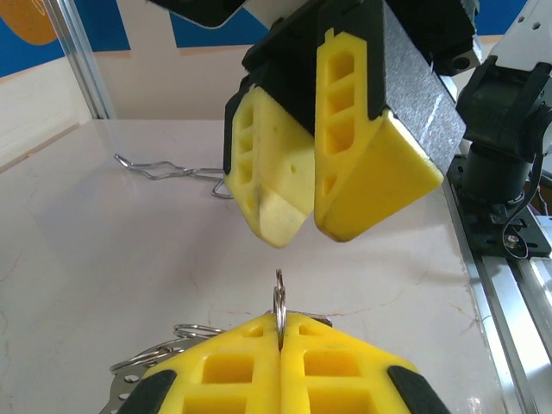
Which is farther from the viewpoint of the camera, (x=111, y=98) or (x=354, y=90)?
(x=111, y=98)

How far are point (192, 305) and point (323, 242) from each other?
5.84 inches

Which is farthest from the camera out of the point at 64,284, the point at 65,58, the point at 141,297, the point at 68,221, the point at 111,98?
the point at 111,98

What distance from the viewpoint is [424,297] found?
29.8cm

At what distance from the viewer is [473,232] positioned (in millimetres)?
350

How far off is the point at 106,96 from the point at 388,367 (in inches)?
35.64

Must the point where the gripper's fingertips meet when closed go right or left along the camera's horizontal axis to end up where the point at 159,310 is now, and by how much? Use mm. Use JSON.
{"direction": "left", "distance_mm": 109}

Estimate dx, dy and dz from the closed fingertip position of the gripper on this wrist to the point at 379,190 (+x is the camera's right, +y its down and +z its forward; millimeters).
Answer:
(28, -40, 4)

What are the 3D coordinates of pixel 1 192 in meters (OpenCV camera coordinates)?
(-0.426, -0.021, 0.520)

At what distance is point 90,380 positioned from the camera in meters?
0.263

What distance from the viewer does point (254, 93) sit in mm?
138

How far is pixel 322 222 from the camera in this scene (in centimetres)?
10.0

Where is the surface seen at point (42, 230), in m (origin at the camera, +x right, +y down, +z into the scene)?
(-0.299, 0.031, 0.430)

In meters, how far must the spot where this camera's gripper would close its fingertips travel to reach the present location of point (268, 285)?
0.236

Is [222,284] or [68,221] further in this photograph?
[68,221]

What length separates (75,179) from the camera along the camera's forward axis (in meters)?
0.532

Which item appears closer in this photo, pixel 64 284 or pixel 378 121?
pixel 378 121

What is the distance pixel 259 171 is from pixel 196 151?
47.5 centimetres

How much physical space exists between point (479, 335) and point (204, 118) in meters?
0.681

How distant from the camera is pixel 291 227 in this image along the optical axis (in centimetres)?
13.5

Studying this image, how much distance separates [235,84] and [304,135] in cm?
61.7

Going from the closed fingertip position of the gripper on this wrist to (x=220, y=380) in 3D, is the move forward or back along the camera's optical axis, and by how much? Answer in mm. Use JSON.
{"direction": "back", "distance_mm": 19}

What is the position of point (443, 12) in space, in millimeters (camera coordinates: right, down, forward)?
(57, -66, 114)

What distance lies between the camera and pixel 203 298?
320 millimetres

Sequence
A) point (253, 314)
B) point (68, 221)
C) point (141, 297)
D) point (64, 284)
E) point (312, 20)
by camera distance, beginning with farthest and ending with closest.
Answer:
point (68, 221) → point (64, 284) → point (141, 297) → point (253, 314) → point (312, 20)

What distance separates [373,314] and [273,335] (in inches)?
9.28

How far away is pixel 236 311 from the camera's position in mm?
304
